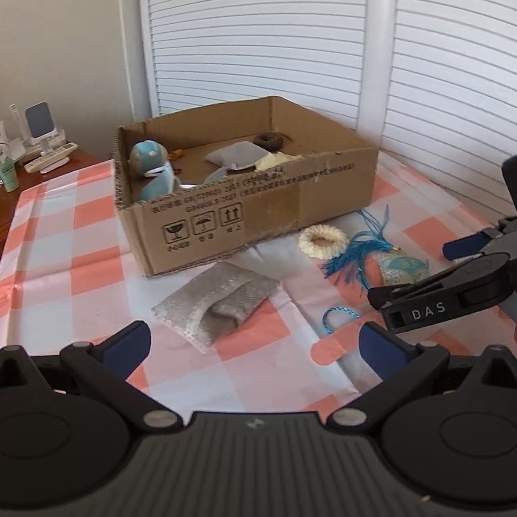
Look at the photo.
Suppose the blue embroidered sachet at pixel <403, 269> and the cream scrunchie swapped positions. From the camera's view, which side of the blue embroidered sachet at pixel <403, 269> would the cream scrunchie sit on, right or left?
Right
Trimming a strip off just one side edge, which side, right or left, would you crop to cut out the grey fabric pouch but keep the blue embroidered sachet at pixel <403, 269>?
Left
Cutting the photo along a vertical line between the cream scrunchie and the grey fabric pouch, which half, right or left, would the cream scrunchie end up in?
Right
